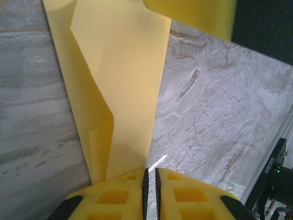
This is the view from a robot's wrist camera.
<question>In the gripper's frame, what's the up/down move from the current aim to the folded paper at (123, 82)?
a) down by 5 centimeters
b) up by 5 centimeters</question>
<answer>b</answer>
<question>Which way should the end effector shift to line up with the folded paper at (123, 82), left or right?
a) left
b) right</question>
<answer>a</answer>
